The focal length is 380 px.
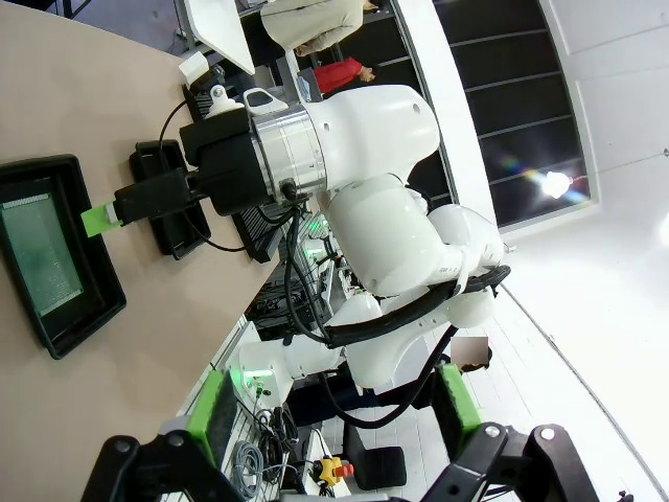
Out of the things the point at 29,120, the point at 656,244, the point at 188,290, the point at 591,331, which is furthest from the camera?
the point at 656,244

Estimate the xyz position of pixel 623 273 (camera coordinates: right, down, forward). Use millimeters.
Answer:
(3064, 181, 3182)

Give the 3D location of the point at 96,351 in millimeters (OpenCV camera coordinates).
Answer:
(-268, 107, 356)

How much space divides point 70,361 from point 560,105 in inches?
231.21

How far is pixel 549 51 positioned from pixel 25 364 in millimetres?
5993

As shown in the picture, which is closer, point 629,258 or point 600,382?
point 600,382

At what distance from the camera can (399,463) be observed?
8.398 feet

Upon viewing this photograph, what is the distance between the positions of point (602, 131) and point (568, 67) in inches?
41.46

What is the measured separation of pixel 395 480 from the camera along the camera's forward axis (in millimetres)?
2442

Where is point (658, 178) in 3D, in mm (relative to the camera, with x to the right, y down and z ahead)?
(3777, -913, 3173)

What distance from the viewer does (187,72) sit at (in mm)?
285

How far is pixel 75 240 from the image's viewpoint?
36.3 centimetres

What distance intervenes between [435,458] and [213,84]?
2969 millimetres

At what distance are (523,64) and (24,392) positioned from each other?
18.855 ft

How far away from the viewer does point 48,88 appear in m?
0.338

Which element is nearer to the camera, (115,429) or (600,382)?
(115,429)

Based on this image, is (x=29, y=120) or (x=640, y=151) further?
(x=640, y=151)

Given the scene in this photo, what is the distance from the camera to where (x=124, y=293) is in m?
0.435

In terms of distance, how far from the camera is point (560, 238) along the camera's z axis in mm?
4363

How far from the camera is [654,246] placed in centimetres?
321.4

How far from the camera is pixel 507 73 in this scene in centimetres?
441.2

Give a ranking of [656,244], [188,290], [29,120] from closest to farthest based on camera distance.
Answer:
[29,120]
[188,290]
[656,244]

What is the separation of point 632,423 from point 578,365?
31.12 inches
